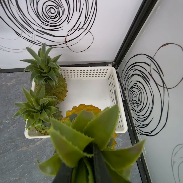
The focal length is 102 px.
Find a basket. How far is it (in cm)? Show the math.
Position in the image: (86, 71)
Opposite edges: (64, 100), (122, 99)
Span in pixels = sqrt((122 - 64)**2 + (100 - 99)**2) = 58 px
Actual span ~ 24.1 cm
Depth = focal length * actual span / span in pixels = 102 * 24.1 / 58 = 42.4 cm
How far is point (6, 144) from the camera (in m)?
0.38
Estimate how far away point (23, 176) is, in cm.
34.8
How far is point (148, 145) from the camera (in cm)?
39.6
